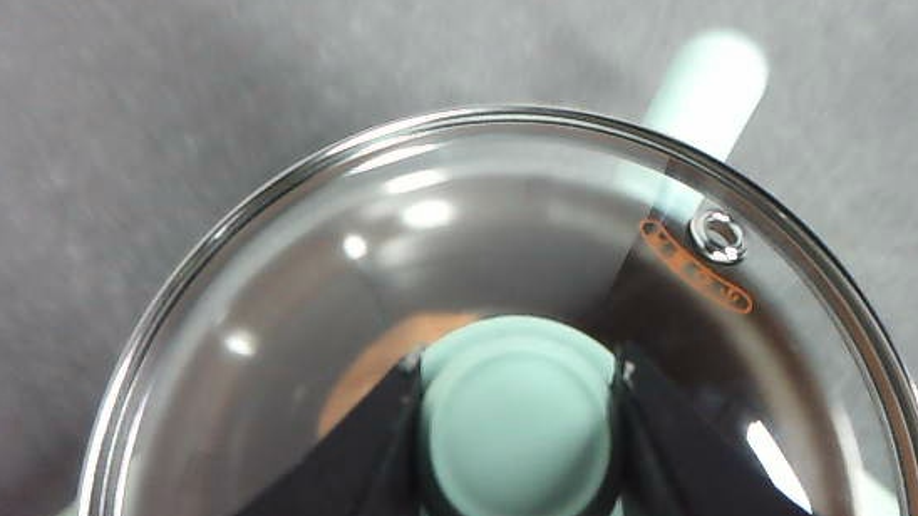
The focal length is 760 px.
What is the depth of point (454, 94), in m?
0.378
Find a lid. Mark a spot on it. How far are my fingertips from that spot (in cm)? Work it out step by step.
Where the fingertips would meet: pixel (524, 376), depth ~ 12.3 cm
Lid: pixel (433, 225), depth ~ 17.6 cm
Ahead = object depth - fingertip depth = 17.6 - 12.3 = 5.3 cm
Right of the fingertips ~ -2.1 cm
Down from the fingertips ~ -2.2 cm
Distance = sqrt(ahead**2 + right**2 + down**2) = sqrt(5.3**2 + (-2.1)**2 + (-2.2)**2) = 6.1 cm
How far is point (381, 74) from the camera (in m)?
0.381
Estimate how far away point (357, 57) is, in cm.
38.5
